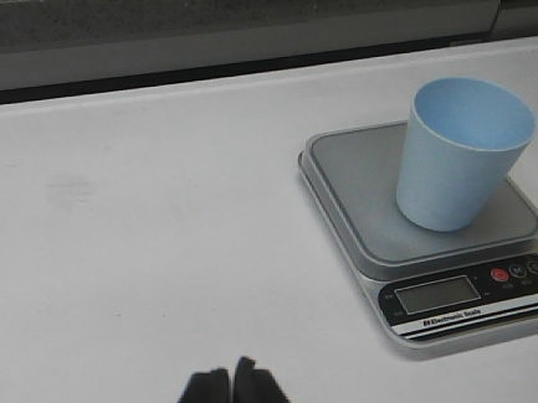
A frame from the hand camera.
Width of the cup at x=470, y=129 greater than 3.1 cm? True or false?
true
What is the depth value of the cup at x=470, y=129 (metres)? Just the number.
0.419
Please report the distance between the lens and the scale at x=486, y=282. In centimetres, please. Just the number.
42.3
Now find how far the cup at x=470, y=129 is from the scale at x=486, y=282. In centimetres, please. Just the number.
10.5
